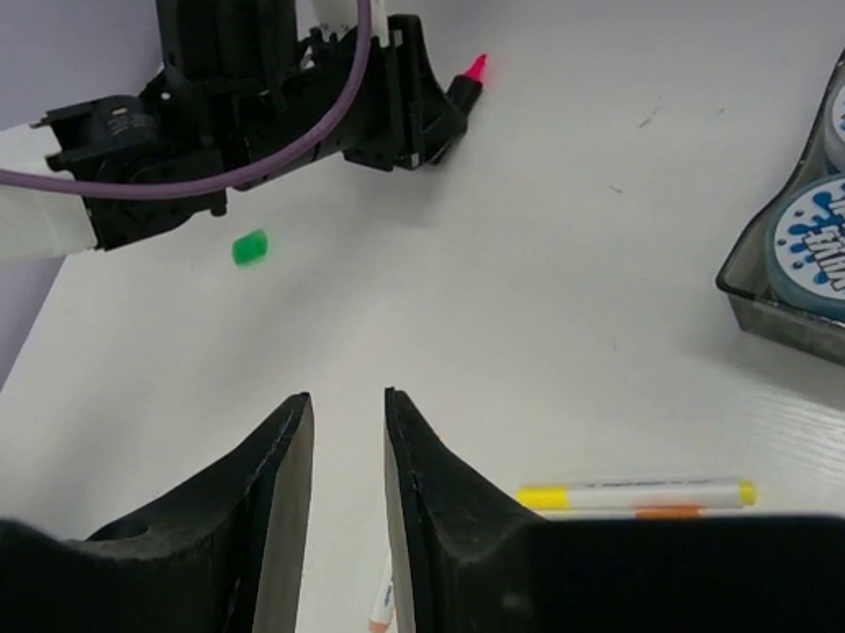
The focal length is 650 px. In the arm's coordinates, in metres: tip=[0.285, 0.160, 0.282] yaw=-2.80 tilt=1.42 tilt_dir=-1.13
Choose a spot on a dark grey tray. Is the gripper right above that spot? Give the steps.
Dark grey tray: pixel (801, 331)
Going straight down, the gripper lands at: (625, 560)
Gap right in the image: about 0.108 m
Gap up in the image: about 0.087 m
Image right, in the arm's axes = (cos(yaw), sin(yaw)) = (cos(-2.80), sin(-2.80)) = (-0.942, -0.335)
Image up, in the arm's axes = (-sin(yaw), cos(yaw)) = (0.335, -0.942)
Move = gap right * image right + gap up * image up = 0.108 * (-0.942, -0.335) + 0.087 * (0.335, -0.942) = (-0.073, -0.118) m
New position = tip + move = (0.285, 0.160) + (-0.073, -0.118) = (0.212, 0.042) m
Length of the move = sqrt((-0.073)^2 + (-0.118)^2) = 0.139 m
Lined up (within 0.02 m)? 0.139 >= 0.02, so no
